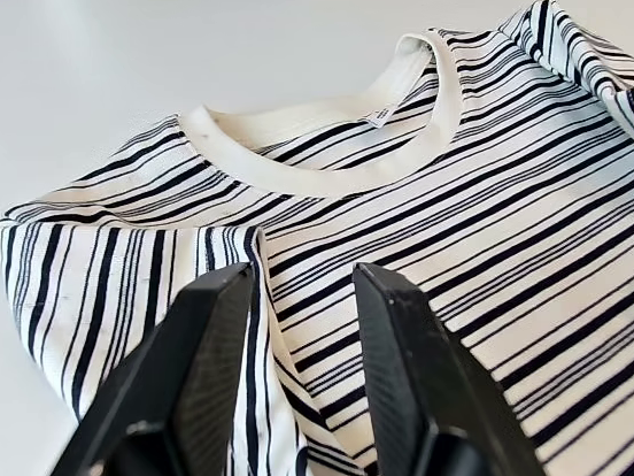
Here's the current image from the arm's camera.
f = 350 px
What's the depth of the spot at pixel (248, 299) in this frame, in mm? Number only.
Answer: 97
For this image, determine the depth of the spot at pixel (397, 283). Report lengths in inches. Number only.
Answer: 3.1
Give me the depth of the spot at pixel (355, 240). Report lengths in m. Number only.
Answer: 0.154
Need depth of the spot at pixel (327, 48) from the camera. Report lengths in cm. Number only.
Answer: 24.6
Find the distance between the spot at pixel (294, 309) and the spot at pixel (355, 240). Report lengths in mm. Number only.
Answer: 41
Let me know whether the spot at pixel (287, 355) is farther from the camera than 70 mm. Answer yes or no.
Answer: Yes
